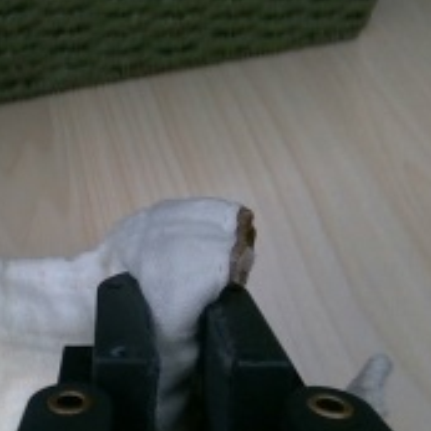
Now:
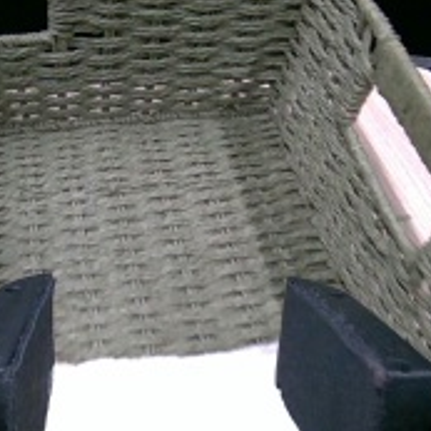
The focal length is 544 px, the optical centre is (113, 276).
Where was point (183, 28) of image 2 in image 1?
out of view
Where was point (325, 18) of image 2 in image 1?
out of view
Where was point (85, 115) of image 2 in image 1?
out of view
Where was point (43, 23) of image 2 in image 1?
out of view
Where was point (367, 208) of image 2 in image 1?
out of view
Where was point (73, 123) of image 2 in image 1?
out of view
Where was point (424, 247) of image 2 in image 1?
out of view
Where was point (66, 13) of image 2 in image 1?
out of view
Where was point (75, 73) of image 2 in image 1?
out of view
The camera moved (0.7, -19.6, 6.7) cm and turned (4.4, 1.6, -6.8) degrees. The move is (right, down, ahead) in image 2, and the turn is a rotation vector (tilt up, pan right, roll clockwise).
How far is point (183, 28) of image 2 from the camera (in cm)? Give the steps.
Same point in image 1: out of view, so can't triangulate
Depth by eye ~ 31.2 cm
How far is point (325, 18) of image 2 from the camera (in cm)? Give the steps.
Same point in image 1: out of view, so can't triangulate
Depth by eye ~ 28.8 cm
